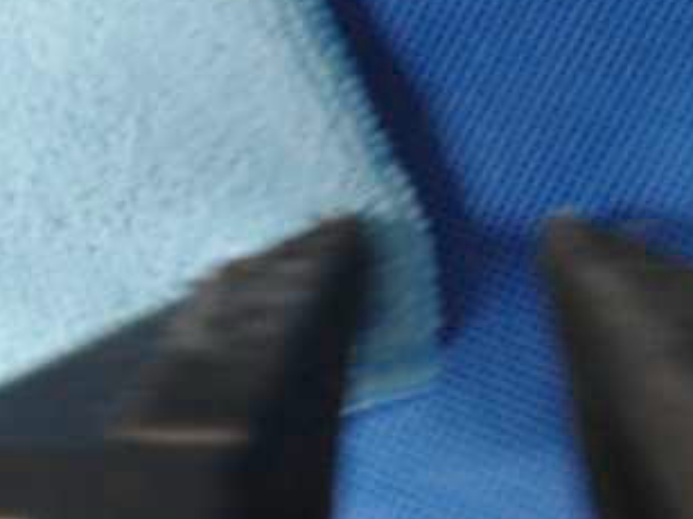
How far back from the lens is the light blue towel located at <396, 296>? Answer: Depth: 0.170 m.
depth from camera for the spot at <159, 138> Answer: Around 0.163 m.
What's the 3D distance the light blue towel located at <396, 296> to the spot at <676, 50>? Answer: About 0.042 m.
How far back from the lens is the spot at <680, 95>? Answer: Roughly 0.160 m from the viewpoint.
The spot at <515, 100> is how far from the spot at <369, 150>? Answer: Estimated: 0.017 m.
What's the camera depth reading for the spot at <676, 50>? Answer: Close to 0.160 m.
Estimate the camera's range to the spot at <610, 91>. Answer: 0.161 m, roughly.
